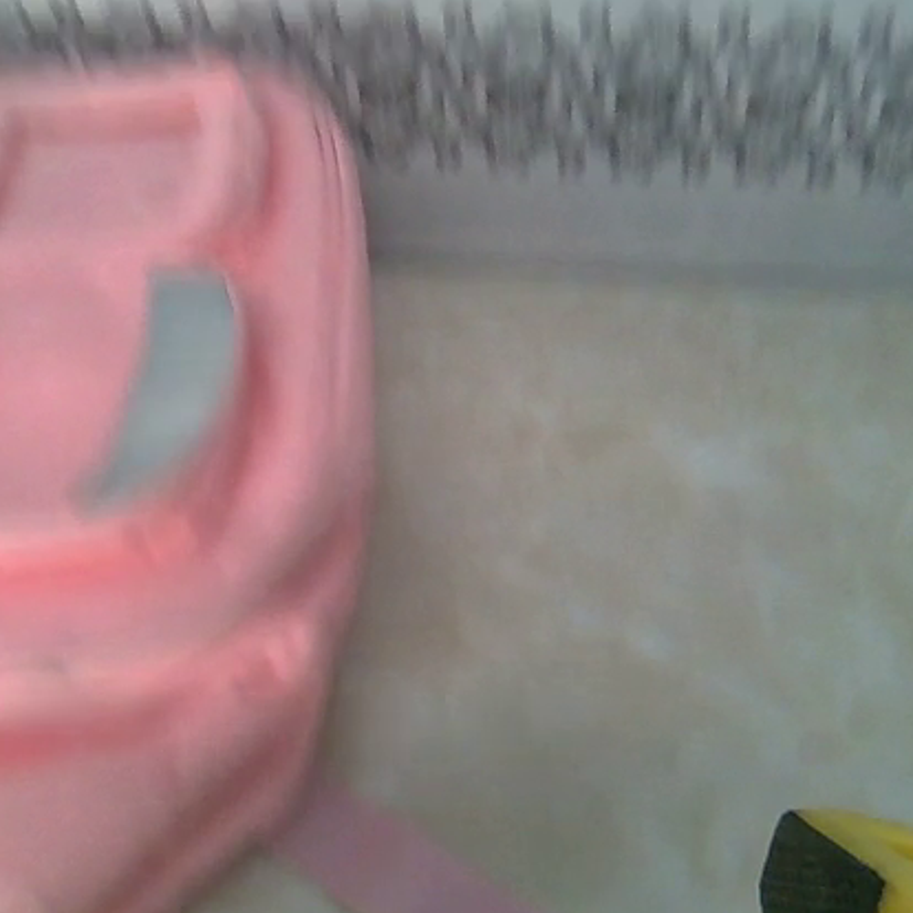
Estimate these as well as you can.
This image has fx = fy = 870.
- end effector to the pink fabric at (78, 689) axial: 89 mm
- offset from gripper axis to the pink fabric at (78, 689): 58 mm left and 43 mm down
